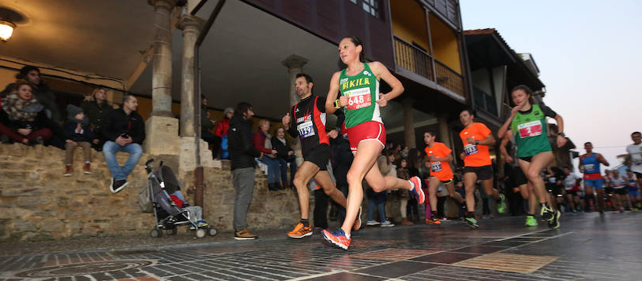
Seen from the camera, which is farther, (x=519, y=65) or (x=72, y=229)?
(x=519, y=65)

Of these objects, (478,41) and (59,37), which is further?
(478,41)

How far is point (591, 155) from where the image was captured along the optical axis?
10466mm

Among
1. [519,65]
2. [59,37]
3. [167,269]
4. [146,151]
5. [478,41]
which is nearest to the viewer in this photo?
[167,269]

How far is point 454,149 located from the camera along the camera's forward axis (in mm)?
16308

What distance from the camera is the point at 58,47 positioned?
31.0 feet

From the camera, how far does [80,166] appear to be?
537 cm

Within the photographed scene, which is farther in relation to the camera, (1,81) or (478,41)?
(478,41)

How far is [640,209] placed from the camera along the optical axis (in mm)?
10967

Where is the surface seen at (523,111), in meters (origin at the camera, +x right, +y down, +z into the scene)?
(2.97, -0.42, 5.21)

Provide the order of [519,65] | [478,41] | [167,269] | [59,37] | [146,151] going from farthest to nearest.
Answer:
[519,65] > [478,41] > [59,37] > [146,151] > [167,269]

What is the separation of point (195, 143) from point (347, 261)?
5392mm

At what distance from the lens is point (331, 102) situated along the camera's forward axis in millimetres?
3602

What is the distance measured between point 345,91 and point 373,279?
2.02 metres

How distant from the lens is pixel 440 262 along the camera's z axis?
2199mm

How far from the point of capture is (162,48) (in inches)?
282

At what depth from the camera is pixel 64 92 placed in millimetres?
10549

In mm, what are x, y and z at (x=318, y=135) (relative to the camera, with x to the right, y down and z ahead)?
(-33, -66, 4532)

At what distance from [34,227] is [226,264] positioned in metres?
4.09

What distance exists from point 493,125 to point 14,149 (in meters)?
18.7

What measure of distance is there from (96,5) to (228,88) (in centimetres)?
481

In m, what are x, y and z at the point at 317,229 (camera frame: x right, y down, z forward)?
(-0.07, 1.48, 5.79)

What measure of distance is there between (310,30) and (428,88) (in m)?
5.75
